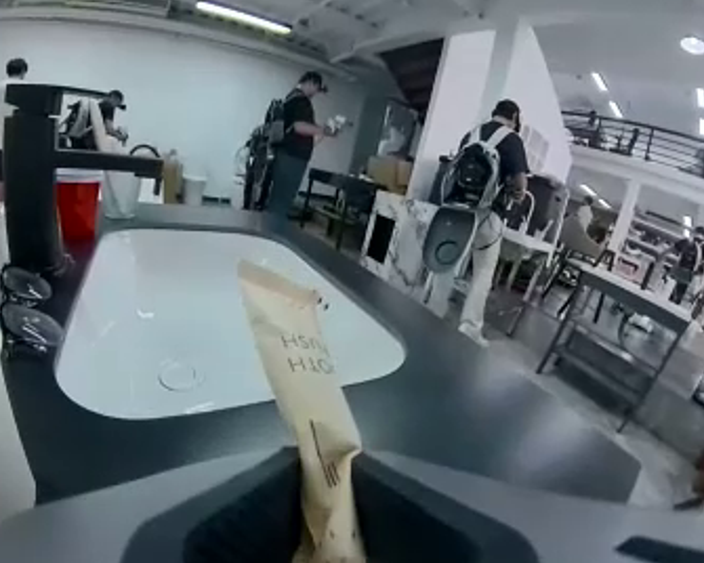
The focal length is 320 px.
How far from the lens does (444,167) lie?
3.188m

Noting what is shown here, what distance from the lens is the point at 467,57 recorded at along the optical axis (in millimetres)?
3025

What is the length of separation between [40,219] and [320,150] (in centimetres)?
542.6

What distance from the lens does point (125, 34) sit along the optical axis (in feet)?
9.585

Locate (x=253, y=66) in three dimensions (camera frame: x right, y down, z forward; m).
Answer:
(-1.400, -3.230, 4.087)

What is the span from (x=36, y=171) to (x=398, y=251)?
2.617m

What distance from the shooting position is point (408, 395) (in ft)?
0.807

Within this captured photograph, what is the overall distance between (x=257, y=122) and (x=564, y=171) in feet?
18.209

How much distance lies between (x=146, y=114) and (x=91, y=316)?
474.3cm

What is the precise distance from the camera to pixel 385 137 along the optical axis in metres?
3.863

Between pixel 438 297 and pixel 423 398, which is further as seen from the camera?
pixel 438 297

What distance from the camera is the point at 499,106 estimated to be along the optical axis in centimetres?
190.7

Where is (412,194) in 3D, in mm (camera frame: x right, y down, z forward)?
(660, -941, 3359)

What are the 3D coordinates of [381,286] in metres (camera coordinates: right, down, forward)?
(0.046, 0.008, 0.493)

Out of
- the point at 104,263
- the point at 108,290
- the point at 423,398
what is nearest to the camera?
the point at 423,398

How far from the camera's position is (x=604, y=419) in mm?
1673

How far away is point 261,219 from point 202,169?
4331mm

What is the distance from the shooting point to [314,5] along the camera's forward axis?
2932 mm

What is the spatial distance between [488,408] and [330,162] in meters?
5.591

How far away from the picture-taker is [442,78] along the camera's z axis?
9.895 feet

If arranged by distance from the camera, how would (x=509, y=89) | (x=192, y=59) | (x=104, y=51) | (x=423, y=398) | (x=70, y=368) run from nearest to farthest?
(x=70, y=368) → (x=423, y=398) → (x=509, y=89) → (x=104, y=51) → (x=192, y=59)

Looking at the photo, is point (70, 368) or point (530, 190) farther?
point (530, 190)

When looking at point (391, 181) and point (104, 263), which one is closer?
point (104, 263)
